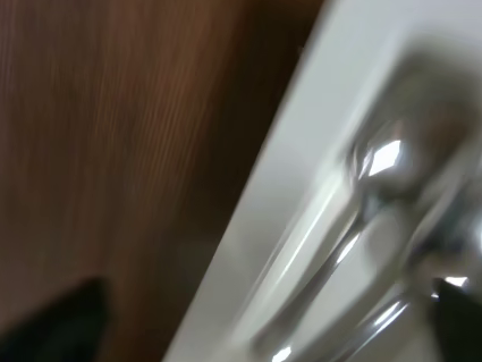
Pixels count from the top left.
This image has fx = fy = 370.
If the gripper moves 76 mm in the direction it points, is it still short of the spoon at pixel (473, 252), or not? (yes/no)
No
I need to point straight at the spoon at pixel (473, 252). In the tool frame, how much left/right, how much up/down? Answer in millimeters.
To center the spoon at pixel (473, 252) on the tool axis, the gripper moves 89 mm right and 30 mm down.
